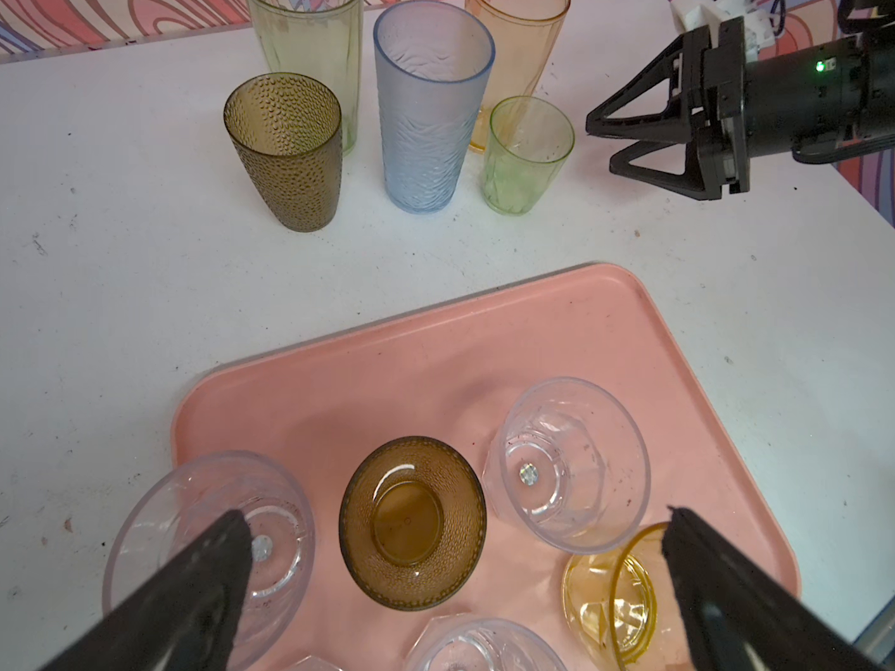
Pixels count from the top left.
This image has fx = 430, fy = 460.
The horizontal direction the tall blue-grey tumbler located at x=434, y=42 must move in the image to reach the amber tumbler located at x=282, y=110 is left.
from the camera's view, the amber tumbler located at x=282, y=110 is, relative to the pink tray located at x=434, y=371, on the left.
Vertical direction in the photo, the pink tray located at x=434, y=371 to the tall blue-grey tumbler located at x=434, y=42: up.
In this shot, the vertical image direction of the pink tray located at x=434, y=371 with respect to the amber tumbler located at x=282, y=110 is down.
